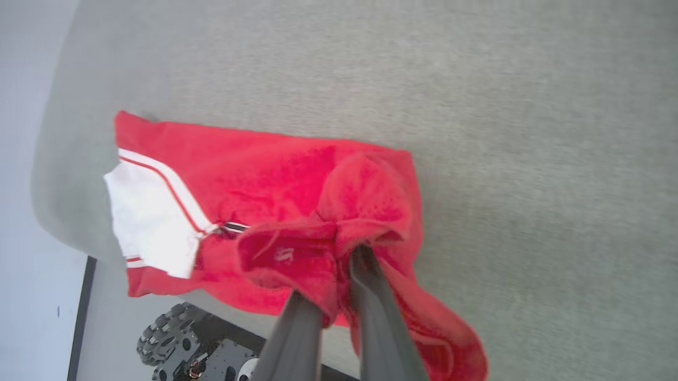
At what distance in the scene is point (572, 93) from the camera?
0.488 ft

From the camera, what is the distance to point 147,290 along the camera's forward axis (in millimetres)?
252

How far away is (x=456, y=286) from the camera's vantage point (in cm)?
16.3

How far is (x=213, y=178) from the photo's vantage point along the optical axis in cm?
22.8

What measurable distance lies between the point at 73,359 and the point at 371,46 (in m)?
1.25

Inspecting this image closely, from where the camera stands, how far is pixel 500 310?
0.503 feet

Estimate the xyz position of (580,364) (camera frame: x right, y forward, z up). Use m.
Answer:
(0.134, 0.137, -0.098)

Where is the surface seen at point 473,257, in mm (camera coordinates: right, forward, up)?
(83, 161, -43)

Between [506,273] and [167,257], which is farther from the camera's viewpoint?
[167,257]

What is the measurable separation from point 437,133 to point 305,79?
11.6 centimetres

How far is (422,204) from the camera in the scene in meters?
0.17

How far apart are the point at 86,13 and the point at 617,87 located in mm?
760

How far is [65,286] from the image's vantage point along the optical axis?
766mm

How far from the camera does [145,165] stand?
0.27m

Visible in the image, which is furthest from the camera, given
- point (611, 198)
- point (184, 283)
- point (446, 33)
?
point (184, 283)

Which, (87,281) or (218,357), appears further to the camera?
(87,281)

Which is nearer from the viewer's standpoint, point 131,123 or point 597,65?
point 597,65

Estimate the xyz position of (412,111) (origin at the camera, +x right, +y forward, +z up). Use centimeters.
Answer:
(5.1, 18.1, 5.4)

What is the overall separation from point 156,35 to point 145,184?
19.7 cm

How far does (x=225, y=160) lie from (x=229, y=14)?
16.2 centimetres

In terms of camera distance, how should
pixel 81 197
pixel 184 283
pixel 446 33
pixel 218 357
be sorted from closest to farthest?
pixel 446 33, pixel 184 283, pixel 81 197, pixel 218 357

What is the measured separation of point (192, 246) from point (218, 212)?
0.04 meters

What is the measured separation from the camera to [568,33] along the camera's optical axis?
0.15 meters
